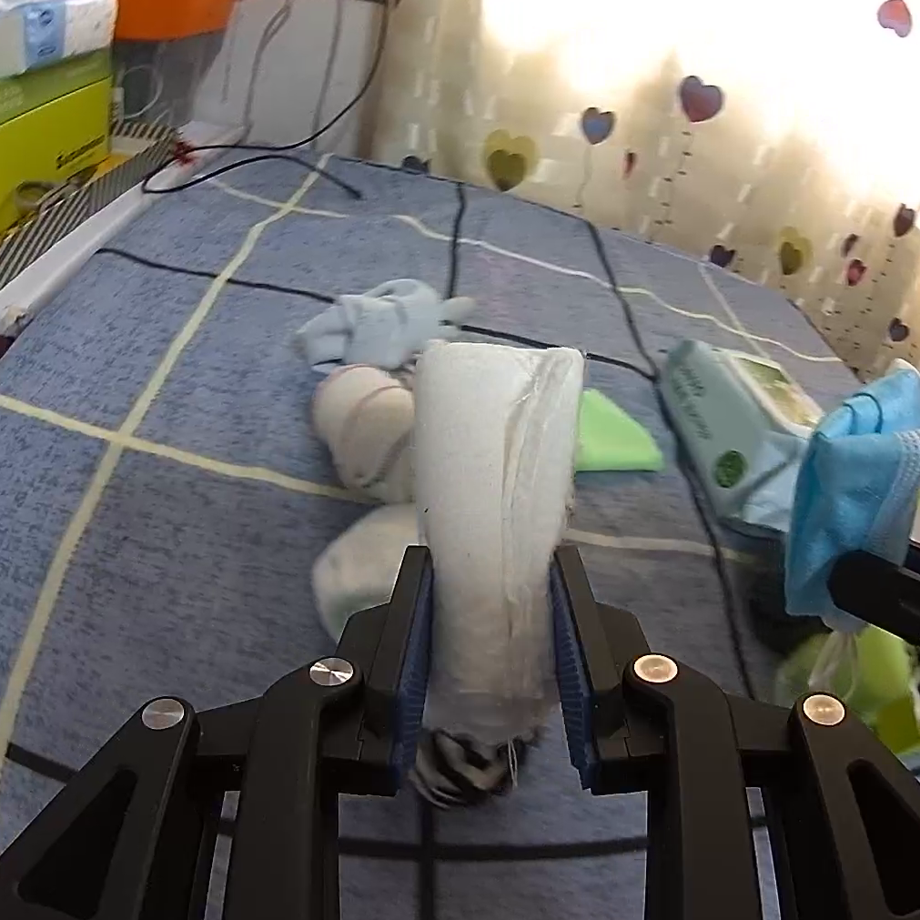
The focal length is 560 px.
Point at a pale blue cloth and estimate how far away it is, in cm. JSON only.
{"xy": [379, 325], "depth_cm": 29.8}
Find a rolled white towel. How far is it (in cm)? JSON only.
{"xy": [499, 485], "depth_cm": 12.5}
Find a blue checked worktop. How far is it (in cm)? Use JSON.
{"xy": [144, 375], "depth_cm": 26.7}
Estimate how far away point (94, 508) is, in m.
0.203
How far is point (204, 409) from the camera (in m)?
0.265
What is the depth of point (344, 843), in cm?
14.6
